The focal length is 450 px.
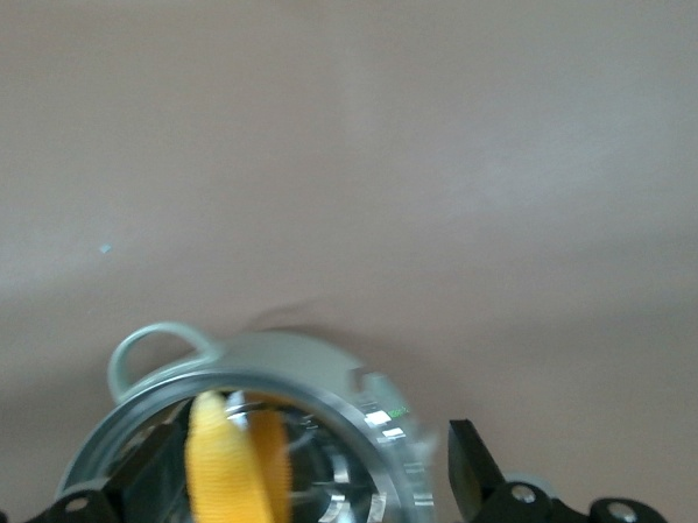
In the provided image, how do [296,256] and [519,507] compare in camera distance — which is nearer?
[519,507]

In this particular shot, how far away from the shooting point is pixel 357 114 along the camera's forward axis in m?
0.399

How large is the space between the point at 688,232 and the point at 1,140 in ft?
2.052

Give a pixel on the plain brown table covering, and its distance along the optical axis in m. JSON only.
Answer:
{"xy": [345, 133], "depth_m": 0.400}

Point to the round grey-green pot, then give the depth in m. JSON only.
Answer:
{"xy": [310, 372], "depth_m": 0.299}

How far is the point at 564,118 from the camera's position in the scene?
0.389 meters

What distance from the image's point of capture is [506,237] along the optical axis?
1.288ft

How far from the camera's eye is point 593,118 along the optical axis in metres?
0.388

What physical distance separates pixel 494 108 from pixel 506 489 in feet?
1.157

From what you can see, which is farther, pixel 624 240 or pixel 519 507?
pixel 624 240

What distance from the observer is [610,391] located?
1.277ft

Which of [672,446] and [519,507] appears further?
[672,446]

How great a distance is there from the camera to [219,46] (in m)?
0.405

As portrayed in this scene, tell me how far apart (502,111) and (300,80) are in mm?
180

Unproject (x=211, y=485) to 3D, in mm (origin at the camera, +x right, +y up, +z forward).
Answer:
(-78, -127, 253)

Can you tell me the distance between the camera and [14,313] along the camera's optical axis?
42.0 centimetres

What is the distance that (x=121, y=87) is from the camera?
411mm

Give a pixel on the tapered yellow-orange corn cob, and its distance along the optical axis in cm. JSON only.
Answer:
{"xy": [223, 482], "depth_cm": 25.4}

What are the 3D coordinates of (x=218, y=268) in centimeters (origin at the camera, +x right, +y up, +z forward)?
(-11.8, -0.6, 40.8)

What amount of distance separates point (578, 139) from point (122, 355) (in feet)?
1.318
